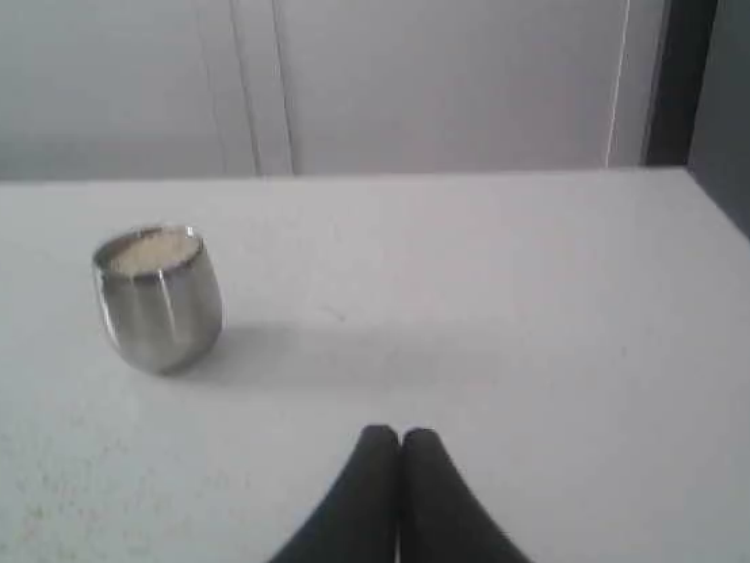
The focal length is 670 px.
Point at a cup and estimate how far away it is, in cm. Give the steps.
Position in the image: (160, 299)
Opposite edges: (102, 314), (217, 283)
Apparent span = sqrt((217 - 102)**2 + (314 - 283)**2) = 119 px
Physical span ~ 7.3 cm
Depth = focal length * physical span / apparent span = 670 * 7.3 / 119 = 41.1 cm
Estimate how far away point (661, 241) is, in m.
0.583
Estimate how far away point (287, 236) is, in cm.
60.9
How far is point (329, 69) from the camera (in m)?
1.129
